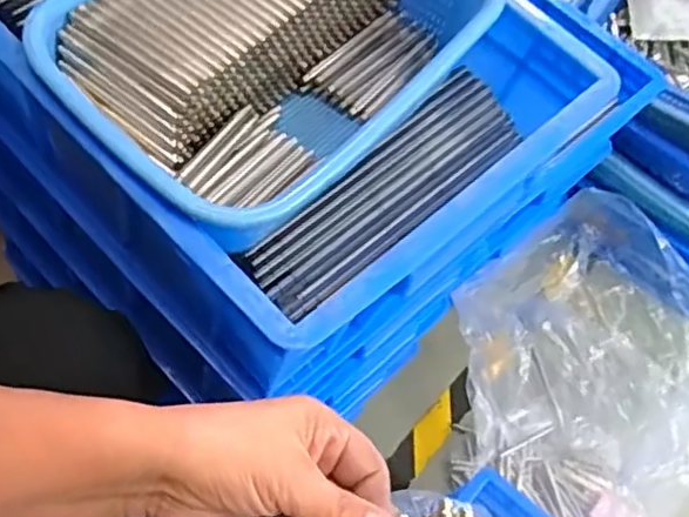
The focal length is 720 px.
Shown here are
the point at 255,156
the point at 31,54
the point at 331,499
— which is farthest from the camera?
the point at 255,156

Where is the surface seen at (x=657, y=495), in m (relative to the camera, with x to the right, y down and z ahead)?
(0.324, 0.252, 0.793)

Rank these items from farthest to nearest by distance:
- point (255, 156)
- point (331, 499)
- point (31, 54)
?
point (255, 156), point (31, 54), point (331, 499)

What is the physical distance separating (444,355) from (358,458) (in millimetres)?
633

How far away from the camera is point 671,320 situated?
1.023 m

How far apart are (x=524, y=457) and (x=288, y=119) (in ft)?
1.853

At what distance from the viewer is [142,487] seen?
1.012 feet

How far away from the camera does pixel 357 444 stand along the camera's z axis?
0.337 m

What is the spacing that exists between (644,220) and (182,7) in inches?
29.27

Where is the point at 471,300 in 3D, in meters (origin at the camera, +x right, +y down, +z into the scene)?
(0.147, 0.054, 0.899)

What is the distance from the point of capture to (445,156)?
53.2 centimetres

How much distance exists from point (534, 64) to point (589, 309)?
0.569m

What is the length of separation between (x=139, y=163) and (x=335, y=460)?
19.1 centimetres

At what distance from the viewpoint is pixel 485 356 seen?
91.0cm

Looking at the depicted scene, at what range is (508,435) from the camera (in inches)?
35.33

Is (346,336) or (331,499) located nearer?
(331,499)

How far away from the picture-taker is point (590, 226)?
1.060 meters

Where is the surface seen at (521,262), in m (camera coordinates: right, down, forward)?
(0.217, 0.010, 0.959)

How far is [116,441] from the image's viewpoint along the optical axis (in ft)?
0.973

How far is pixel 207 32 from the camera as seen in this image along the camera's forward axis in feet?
1.516

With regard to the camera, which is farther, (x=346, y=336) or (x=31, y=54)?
(x=346, y=336)

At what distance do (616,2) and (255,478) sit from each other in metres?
0.870
